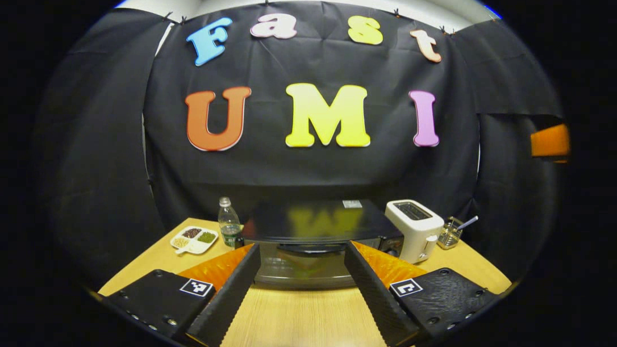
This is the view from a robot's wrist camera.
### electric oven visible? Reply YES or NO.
YES.

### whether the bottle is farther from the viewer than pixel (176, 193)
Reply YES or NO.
NO.

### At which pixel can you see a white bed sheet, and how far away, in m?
Not in view.

